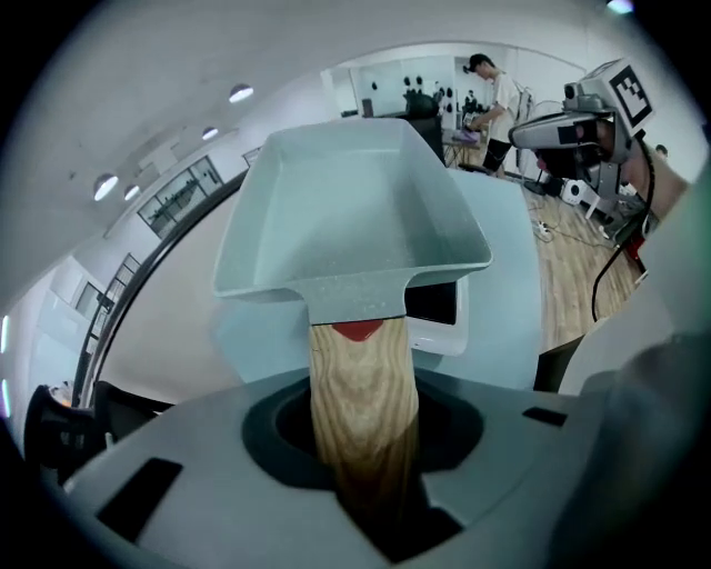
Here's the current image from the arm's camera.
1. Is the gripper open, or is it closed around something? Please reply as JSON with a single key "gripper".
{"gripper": "closed"}
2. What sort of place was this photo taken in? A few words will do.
An indoor lab or workshop room
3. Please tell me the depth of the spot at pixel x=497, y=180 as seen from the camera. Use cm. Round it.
62 cm
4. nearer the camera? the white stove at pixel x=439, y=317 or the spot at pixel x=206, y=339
The white stove at pixel x=439, y=317
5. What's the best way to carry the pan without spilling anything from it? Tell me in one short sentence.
Hold it firmly by its wooden handle and keep it level.
